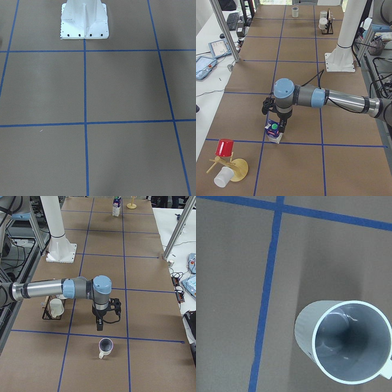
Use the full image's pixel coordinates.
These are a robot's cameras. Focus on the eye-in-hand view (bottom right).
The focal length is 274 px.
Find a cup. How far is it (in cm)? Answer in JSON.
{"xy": [349, 341], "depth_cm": 35.9}
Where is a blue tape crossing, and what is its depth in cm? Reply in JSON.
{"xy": [276, 206], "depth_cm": 34.9}
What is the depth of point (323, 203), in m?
0.35
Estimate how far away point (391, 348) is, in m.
0.29
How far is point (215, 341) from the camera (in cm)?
35.2
